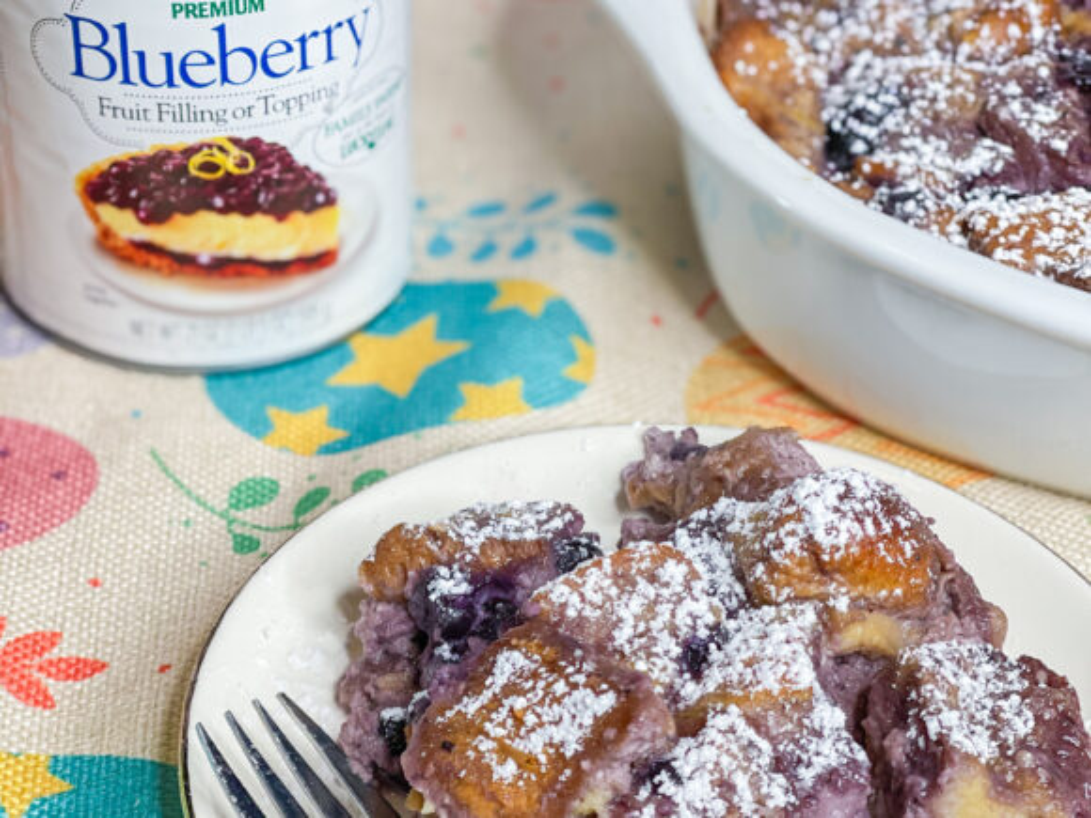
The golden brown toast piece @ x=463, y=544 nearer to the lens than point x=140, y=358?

yep

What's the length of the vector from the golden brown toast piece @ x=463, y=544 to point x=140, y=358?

about 0.125 meters

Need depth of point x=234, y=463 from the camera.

about 0.482 meters

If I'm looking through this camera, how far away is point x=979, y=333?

about 0.437 meters

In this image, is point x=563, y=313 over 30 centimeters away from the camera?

yep

